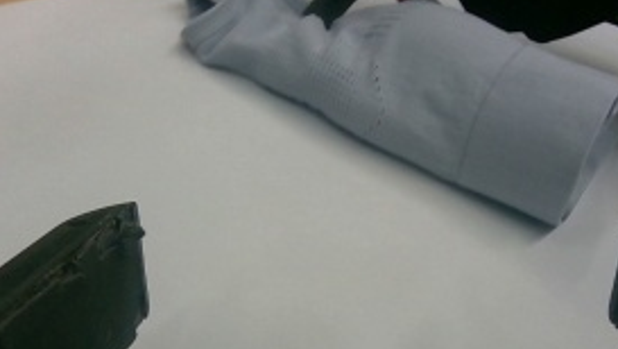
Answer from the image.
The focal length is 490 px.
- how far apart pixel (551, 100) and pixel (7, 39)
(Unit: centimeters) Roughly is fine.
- It's about 34 cm.
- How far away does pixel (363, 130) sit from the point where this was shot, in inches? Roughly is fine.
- Maybe 11 in.
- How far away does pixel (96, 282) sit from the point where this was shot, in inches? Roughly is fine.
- 3 in.
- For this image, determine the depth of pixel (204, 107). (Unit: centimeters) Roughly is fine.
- The camera is 30 cm from pixel (204, 107).
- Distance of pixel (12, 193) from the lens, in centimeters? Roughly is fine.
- 23 cm, roughly.
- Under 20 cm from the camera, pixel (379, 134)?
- no
